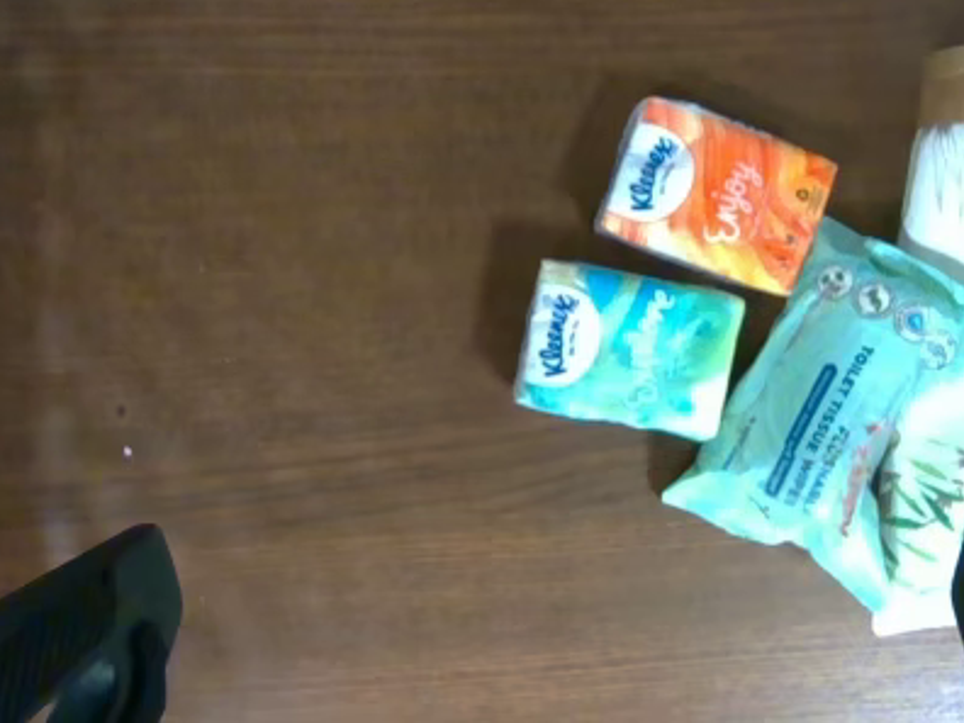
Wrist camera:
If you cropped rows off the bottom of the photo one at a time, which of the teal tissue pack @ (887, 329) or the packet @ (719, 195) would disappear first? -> the teal tissue pack
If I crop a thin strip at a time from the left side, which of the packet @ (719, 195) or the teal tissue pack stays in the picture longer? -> the teal tissue pack
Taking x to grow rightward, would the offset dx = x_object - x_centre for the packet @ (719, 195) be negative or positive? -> positive
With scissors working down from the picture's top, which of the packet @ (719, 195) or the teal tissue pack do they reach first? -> the packet
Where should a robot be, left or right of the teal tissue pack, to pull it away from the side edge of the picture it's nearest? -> left
